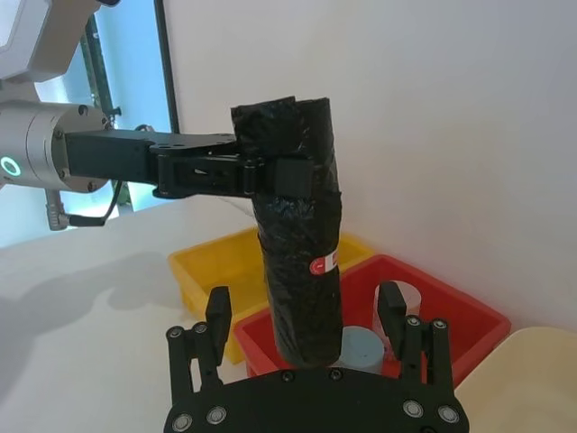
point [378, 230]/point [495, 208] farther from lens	Point [378, 230]
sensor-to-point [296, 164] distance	17.5 cm
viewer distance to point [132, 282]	55.4 cm
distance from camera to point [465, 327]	40.3 cm
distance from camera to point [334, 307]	22.0 cm
